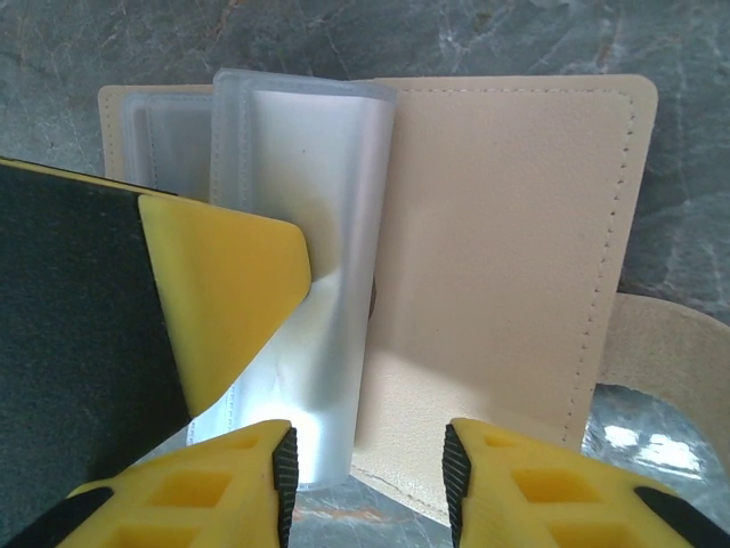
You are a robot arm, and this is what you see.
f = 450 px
The spot at (402, 482) or the spot at (639, 46): which one is nearer the camera?

the spot at (639, 46)

depth of the spot at (481, 377)
A rough figure will do.

11 cm

Which one is closer up, the spot at (460, 422) or the spot at (305, 483)?

the spot at (460, 422)

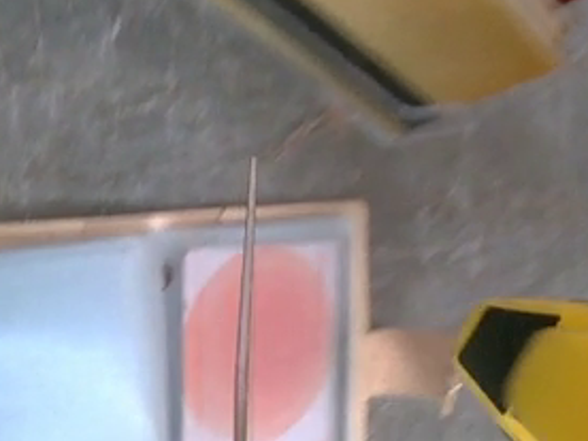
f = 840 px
The spot at (9, 220) or the spot at (305, 107): which one is nearer the camera?

the spot at (9, 220)

depth of the spot at (322, 356)
A rough figure will do.

24 cm

Which one is closer up, the spot at (297, 292) or the spot at (554, 79)?

the spot at (297, 292)

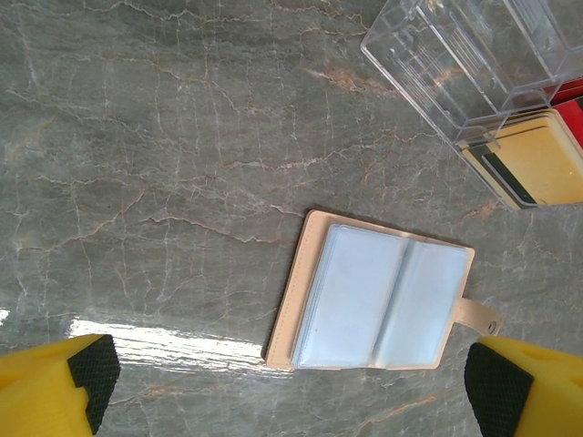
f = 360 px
The spot at (493, 14) or the spot at (281, 170): which one is nearer the camera?

the spot at (281, 170)

depth of the spot at (68, 167)
A rough figure will do.

16 cm

Which one is closer up, the spot at (239, 399) or the spot at (75, 143)?

the spot at (75, 143)

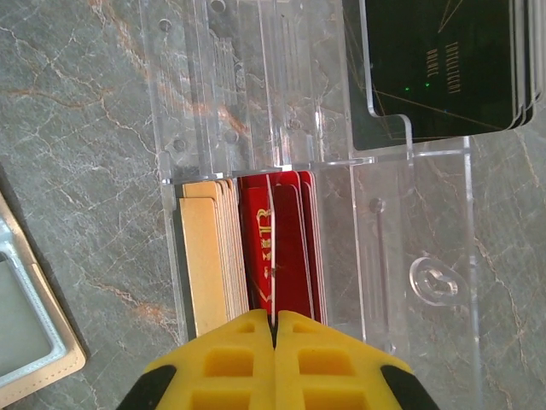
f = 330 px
The spot at (400, 28) or the spot at (517, 395): which one is nearer the camera?

the spot at (400, 28)

depth of the spot at (522, 344)
A rough figure will do.

26 cm

Which one is closer up, the spot at (147, 232) or the spot at (438, 110)?

the spot at (438, 110)

